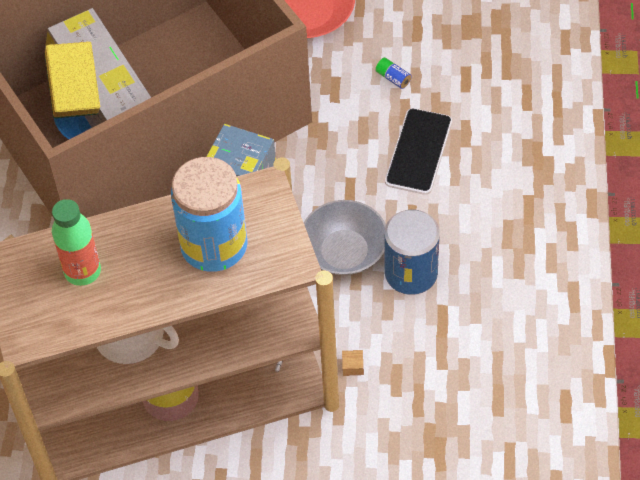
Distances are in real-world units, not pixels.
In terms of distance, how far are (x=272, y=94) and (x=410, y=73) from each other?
259mm

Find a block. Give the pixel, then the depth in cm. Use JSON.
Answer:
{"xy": [352, 362], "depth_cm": 230.8}

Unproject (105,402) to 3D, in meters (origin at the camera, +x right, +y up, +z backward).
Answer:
(-0.264, -0.200, -2.122)

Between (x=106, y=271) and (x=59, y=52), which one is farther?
(x=59, y=52)

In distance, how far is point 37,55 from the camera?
2.551 meters

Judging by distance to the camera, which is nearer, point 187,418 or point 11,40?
point 187,418

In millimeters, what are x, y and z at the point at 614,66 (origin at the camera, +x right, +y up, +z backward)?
(602, 354, -3522)

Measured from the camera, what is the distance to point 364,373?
2.321 meters

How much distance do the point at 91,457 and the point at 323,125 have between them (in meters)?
0.619

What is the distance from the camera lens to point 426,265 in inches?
91.54

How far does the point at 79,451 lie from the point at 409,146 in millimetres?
658

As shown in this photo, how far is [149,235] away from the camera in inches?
81.29

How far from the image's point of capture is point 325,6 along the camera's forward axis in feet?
8.748

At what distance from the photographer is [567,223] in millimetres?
2440

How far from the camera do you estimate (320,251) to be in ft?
7.947

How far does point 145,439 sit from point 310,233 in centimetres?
37.9

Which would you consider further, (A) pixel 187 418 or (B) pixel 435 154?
(B) pixel 435 154

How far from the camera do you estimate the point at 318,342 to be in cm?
215.8

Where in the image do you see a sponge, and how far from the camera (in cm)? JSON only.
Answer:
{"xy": [72, 79], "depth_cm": 240.3}
